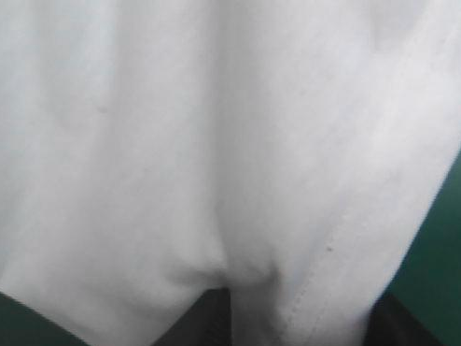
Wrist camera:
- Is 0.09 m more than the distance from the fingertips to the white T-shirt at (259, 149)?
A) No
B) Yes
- B
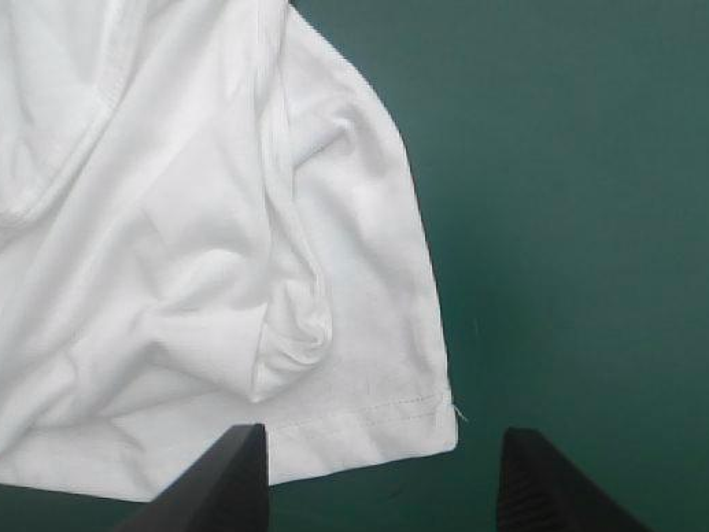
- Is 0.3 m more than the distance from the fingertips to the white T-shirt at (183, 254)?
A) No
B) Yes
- B
